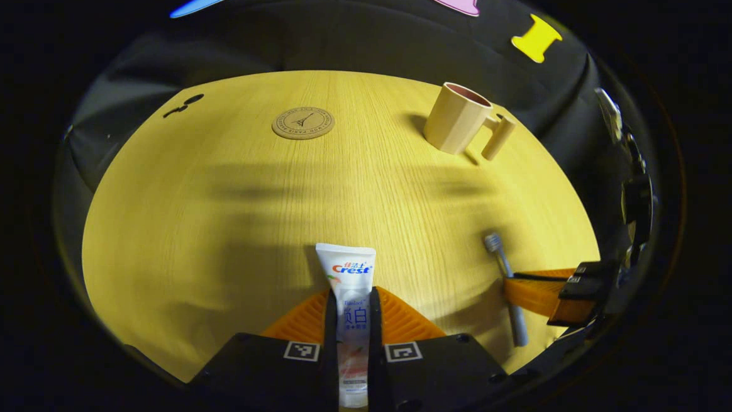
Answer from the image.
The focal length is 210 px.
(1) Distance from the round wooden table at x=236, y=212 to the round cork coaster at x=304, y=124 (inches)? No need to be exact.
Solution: Approx. 7 inches
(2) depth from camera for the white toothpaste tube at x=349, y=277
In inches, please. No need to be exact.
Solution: Approx. 5 inches
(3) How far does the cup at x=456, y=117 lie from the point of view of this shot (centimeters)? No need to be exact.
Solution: Approx. 23 centimeters
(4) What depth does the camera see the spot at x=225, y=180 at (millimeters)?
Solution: Approx. 181 millimeters
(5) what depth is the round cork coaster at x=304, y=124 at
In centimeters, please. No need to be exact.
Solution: Approx. 25 centimeters
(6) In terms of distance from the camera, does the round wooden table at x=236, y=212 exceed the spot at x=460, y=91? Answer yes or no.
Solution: No
